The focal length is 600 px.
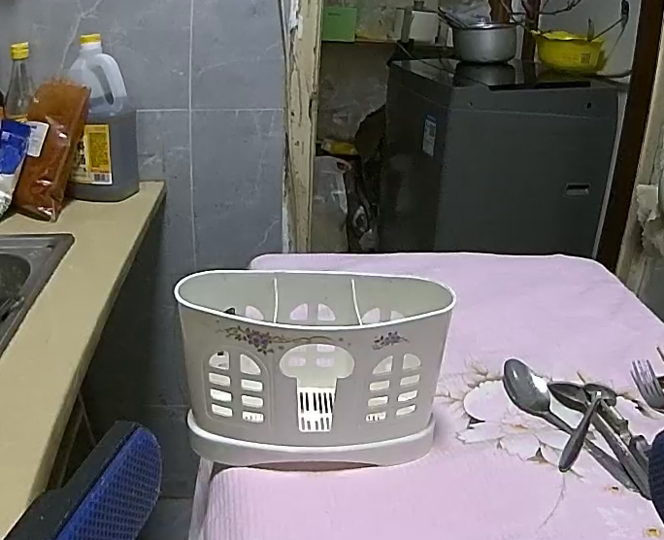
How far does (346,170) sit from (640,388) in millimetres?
1515

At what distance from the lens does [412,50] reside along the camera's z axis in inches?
80.79

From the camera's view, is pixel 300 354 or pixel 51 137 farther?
pixel 51 137

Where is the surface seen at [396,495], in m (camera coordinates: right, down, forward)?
(0.042, 0.159, 0.399)

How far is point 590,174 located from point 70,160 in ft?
4.13

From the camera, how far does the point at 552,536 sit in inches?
13.92

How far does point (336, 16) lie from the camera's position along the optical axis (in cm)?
195.6

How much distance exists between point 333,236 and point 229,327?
5.287 feet

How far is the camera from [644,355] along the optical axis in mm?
562

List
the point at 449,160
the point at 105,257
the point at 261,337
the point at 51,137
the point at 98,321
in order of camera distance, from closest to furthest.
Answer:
the point at 261,337 → the point at 98,321 → the point at 105,257 → the point at 51,137 → the point at 449,160

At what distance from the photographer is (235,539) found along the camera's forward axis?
1.183ft

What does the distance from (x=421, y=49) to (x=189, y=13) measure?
1.37 meters

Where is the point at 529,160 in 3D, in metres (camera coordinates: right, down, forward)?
(0.487, -0.272, 1.413)

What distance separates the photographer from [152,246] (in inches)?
40.04

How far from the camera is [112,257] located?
0.71 metres

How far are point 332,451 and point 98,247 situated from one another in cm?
46.7

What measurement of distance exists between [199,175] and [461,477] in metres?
0.71

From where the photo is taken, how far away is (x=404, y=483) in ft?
1.35

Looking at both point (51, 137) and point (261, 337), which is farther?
point (51, 137)

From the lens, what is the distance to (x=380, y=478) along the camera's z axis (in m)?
0.41

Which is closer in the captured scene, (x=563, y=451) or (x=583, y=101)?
(x=563, y=451)

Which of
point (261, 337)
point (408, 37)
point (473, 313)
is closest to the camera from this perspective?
point (261, 337)

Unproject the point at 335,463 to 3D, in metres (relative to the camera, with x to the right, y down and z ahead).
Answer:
(0.000, 0.143, 0.427)
